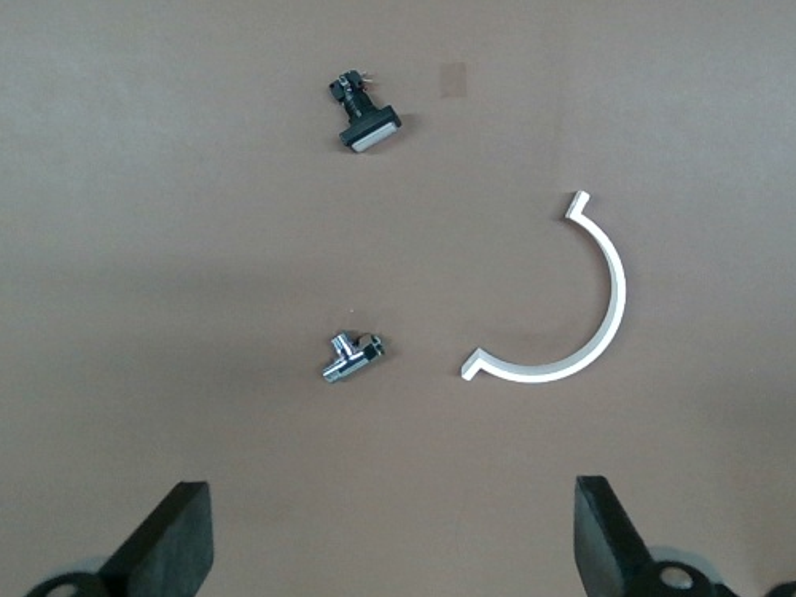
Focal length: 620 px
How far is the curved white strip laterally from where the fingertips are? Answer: right 5.2 centimetres
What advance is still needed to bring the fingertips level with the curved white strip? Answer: approximately 38.9 centimetres
